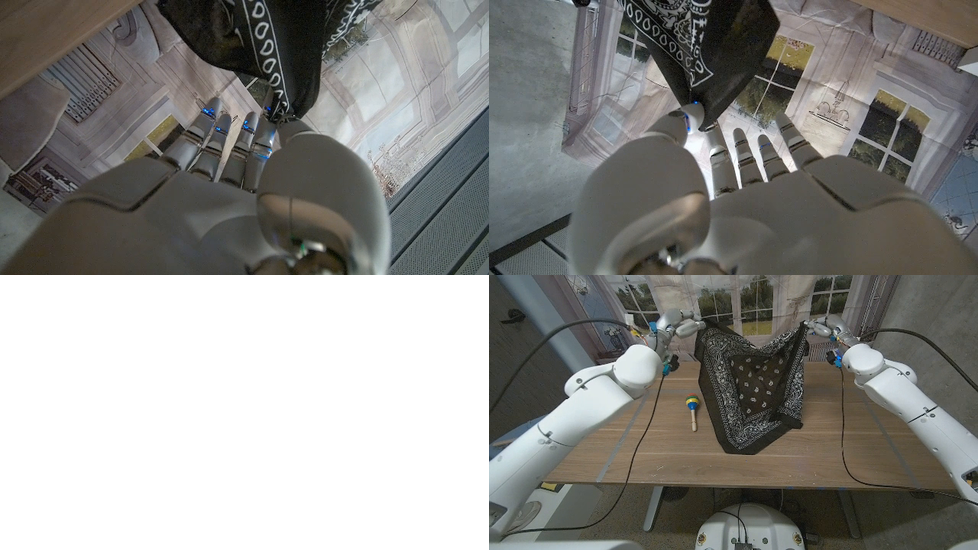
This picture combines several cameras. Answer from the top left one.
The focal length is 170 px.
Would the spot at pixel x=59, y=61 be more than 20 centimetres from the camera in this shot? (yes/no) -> Yes
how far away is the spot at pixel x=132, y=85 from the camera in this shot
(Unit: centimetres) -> 41.9 centimetres
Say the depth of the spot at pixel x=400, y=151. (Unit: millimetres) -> 547 millimetres
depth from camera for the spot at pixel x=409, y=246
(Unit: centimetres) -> 100.4 centimetres
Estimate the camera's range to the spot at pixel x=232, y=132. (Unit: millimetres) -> 457 millimetres
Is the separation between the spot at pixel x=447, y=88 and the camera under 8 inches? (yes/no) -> No
